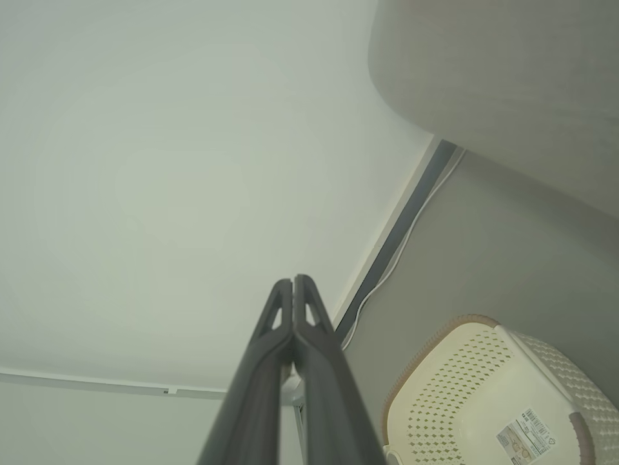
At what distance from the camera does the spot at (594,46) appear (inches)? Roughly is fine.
7
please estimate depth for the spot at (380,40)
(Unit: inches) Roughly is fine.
17
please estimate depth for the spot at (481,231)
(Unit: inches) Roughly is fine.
25
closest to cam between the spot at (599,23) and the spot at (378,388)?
spot at (599,23)
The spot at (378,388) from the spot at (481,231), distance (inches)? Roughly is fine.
18
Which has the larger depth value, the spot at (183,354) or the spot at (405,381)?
spot at (183,354)
